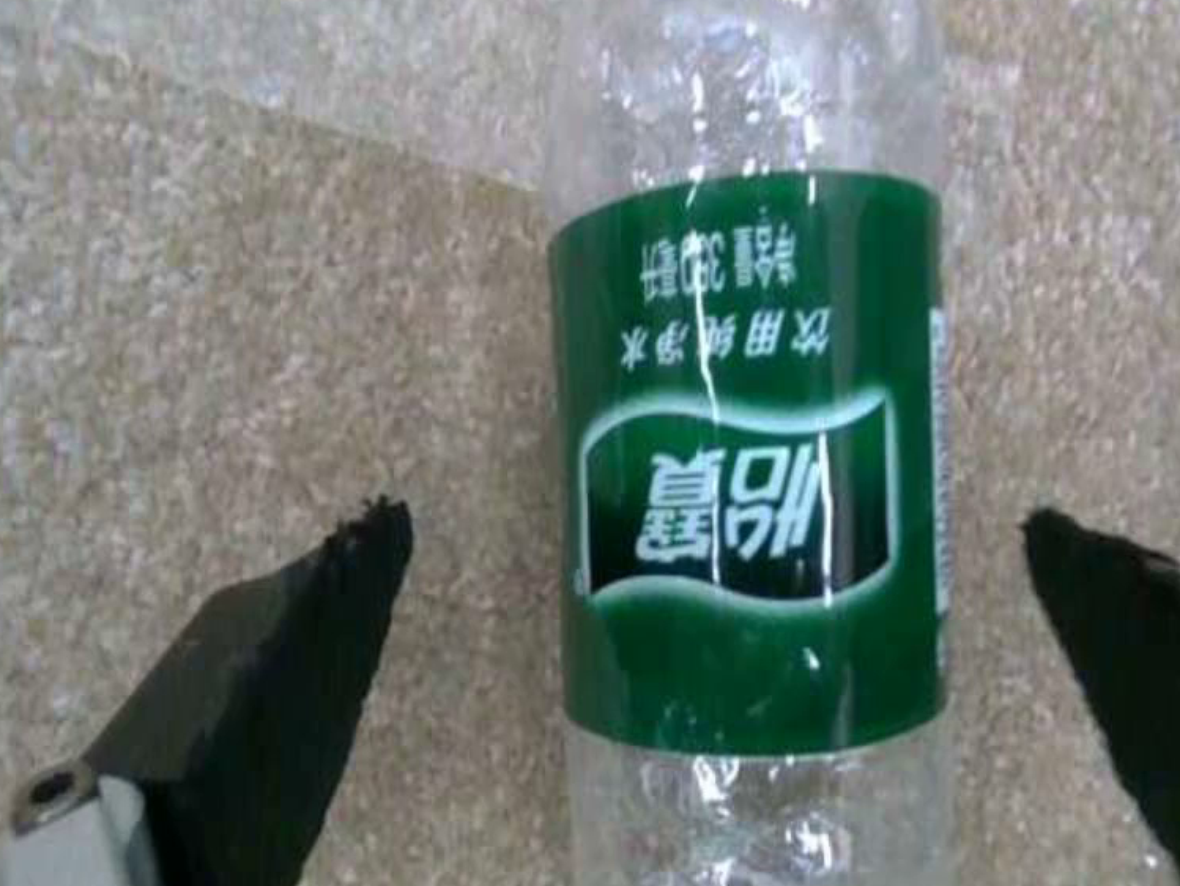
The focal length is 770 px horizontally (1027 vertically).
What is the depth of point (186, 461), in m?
0.145
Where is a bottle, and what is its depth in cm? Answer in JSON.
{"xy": [745, 150], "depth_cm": 9.7}
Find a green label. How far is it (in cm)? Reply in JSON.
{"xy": [750, 336], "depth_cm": 9.6}
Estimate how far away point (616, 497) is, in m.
0.103
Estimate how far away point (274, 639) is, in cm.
8.7
